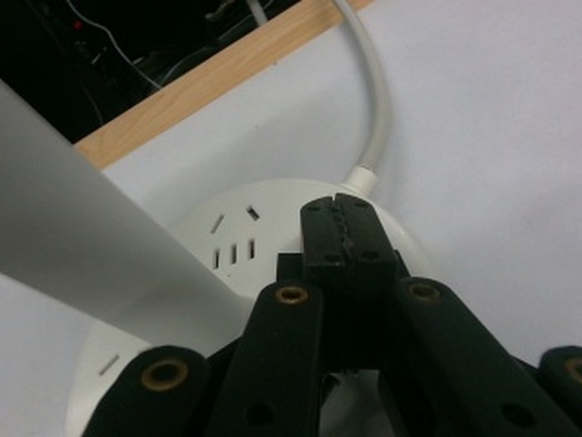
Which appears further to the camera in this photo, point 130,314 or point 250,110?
point 250,110

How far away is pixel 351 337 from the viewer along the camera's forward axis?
80 millimetres

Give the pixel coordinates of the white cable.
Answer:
(379, 101)

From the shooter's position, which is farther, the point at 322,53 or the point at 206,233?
the point at 322,53

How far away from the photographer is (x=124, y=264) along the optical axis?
0.07m

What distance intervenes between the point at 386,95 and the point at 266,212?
0.292 feet

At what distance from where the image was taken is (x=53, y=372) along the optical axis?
0.564ft

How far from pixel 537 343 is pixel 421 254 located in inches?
1.76

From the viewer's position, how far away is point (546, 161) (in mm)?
137

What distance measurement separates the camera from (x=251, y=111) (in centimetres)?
22.1

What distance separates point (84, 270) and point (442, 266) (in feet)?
0.35

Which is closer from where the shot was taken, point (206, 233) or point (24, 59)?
point (206, 233)

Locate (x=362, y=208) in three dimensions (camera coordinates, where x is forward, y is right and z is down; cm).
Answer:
(9.5, 1.7, -0.2)

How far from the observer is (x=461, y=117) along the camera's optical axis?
16.2cm

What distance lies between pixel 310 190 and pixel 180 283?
6.1 centimetres

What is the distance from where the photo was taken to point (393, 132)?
0.565ft

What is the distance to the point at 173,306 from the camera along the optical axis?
8.5cm

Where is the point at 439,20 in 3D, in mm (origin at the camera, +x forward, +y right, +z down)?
(203, 77, -103)
